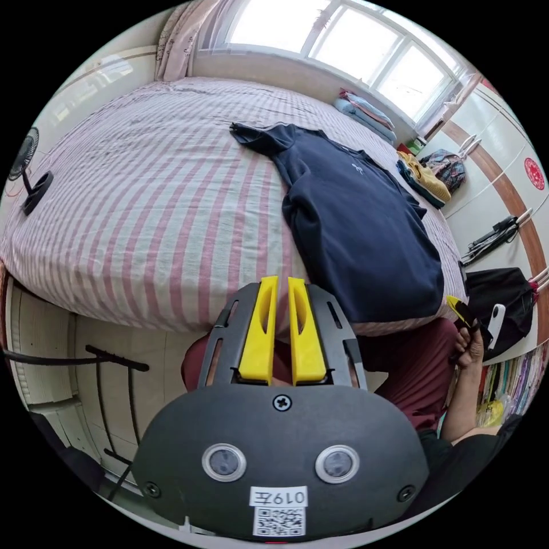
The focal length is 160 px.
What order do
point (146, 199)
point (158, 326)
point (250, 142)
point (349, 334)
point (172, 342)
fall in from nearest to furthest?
1. point (349, 334)
2. point (146, 199)
3. point (158, 326)
4. point (250, 142)
5. point (172, 342)

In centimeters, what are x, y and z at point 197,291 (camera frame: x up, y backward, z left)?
(-1.3, -16.3, 8.7)

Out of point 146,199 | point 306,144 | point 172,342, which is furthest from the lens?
point 172,342

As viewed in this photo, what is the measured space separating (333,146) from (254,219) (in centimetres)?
42.0

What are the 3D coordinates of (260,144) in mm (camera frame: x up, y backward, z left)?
(269, -257, 34)

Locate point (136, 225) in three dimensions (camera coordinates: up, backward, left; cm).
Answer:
(6.6, -14.7, 17.3)

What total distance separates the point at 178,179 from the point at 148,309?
0.195 m

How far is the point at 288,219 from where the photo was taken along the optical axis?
8.67 inches

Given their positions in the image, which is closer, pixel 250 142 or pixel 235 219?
pixel 235 219

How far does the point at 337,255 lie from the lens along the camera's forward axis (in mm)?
215

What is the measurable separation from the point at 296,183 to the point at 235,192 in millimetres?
92

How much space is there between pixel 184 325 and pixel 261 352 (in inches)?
6.70

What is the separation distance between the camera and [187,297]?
16.1cm

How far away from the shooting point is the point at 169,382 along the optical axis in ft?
1.522

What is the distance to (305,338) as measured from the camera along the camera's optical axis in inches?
2.99

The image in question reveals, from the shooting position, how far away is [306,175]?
23.3 centimetres

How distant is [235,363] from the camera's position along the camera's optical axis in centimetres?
6.4

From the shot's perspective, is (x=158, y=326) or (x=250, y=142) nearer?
(x=158, y=326)

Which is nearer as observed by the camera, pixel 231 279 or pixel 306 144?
pixel 231 279

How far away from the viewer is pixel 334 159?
13.31 inches

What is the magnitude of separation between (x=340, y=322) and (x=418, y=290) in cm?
30.5

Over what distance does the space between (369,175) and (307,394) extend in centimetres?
54.0

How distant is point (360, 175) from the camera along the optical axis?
1.137 ft
